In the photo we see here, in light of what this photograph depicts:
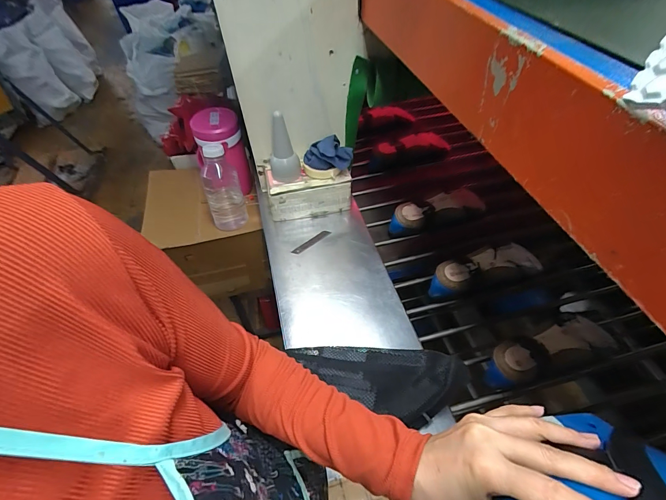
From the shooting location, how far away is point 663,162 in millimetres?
193

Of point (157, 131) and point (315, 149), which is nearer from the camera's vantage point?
point (315, 149)

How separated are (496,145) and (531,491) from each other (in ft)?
0.95

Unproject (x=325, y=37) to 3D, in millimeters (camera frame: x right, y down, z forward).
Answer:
(-13, -393, 612)

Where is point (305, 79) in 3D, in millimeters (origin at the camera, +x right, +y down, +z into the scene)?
(-57, -347, 675)

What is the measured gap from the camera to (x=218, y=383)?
280 millimetres

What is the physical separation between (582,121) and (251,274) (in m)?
0.95

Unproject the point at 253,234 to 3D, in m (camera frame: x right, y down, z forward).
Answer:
(-0.220, -0.042, 0.917)

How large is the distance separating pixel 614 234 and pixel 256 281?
3.251 feet

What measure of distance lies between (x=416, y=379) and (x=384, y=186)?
0.62 m

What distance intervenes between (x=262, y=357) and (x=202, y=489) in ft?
0.60

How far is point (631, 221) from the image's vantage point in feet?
0.72

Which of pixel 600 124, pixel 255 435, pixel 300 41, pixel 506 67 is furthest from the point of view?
pixel 300 41

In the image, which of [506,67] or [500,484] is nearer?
[500,484]

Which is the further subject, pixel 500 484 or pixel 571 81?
pixel 571 81

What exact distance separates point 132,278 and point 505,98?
0.34 m

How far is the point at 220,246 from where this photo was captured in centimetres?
92.0

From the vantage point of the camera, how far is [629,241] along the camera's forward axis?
8.81 inches

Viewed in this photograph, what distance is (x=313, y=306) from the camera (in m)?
0.66

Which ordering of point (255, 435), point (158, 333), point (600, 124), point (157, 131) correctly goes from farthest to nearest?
point (157, 131)
point (255, 435)
point (600, 124)
point (158, 333)

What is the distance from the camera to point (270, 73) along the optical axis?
64.3 centimetres

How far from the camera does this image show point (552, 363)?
1.856 feet

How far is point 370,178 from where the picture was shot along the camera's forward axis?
39.24 inches
